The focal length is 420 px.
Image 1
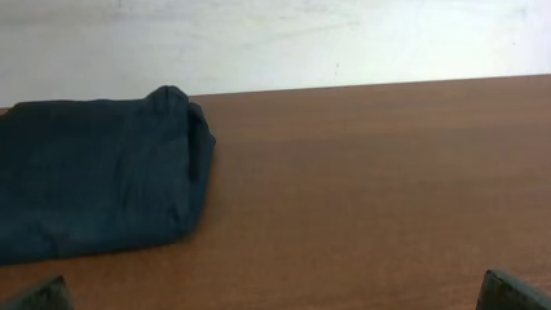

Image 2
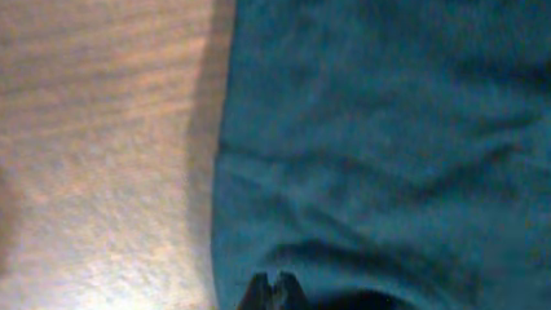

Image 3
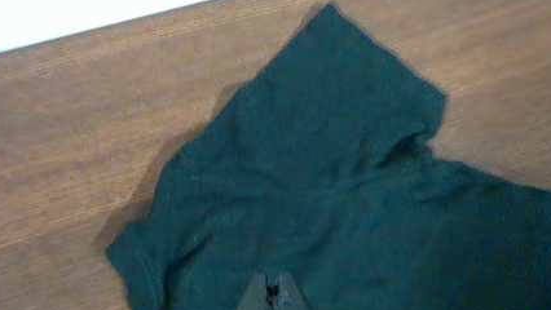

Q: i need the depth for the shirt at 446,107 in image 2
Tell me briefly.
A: It's about 0.154 m away.
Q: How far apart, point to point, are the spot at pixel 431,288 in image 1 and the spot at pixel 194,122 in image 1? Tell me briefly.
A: 0.313 m or so.
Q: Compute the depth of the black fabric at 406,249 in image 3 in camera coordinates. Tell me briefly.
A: Roughly 0.297 m from the viewpoint.
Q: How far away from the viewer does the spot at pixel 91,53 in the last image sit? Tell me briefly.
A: Somewhere near 0.320 m.
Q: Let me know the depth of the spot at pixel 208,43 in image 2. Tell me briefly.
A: 0.153 m from the camera.
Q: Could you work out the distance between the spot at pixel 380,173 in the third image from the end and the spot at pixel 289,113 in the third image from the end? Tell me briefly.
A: Best guess: 0.173 m.
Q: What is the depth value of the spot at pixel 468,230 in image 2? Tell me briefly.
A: It's roughly 0.162 m from the lens.
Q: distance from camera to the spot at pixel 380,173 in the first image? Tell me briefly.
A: I'd estimate 0.430 m.
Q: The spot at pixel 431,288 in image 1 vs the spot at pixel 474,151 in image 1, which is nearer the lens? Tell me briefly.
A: It's the spot at pixel 431,288 in image 1.
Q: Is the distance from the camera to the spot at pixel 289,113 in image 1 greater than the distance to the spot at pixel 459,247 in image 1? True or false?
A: True.
